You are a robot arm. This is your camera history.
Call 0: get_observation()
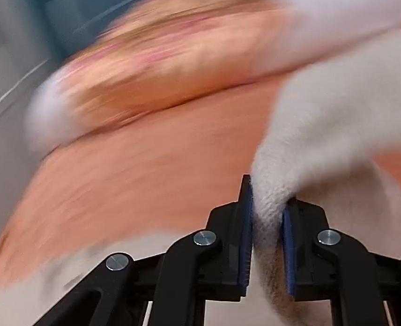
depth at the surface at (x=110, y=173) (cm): 69.0
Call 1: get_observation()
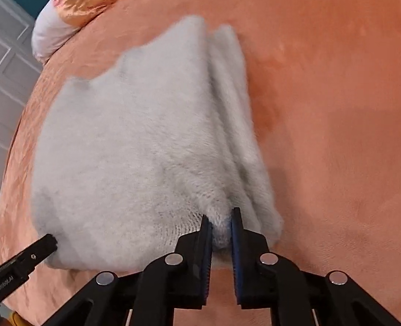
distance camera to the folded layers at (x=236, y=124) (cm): 16.0
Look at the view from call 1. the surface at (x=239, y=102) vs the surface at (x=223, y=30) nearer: surface at (x=239, y=102)
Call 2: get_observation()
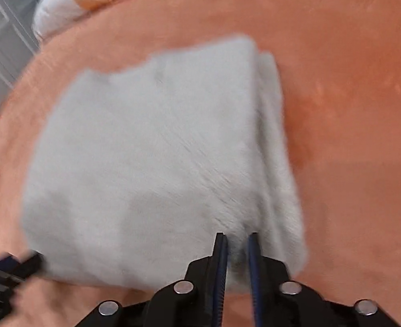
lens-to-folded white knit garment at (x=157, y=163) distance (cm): 16.7
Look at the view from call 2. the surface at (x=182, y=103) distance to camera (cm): 18.7
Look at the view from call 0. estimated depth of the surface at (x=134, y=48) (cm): 75.2
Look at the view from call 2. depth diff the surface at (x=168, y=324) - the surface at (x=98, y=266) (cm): -10.5
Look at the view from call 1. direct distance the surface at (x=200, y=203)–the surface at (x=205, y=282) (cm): 5.5
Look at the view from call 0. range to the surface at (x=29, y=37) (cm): 157.8
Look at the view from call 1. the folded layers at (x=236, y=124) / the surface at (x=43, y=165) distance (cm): 22.4
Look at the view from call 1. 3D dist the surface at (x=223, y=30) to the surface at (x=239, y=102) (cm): 11.3
